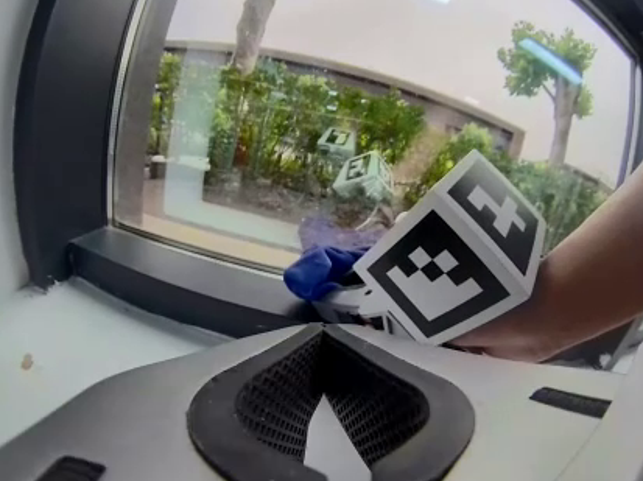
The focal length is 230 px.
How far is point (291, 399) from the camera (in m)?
0.077
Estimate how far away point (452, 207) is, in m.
0.090
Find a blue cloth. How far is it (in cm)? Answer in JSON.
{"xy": [313, 276], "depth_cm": 21.4}
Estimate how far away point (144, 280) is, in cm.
22.4
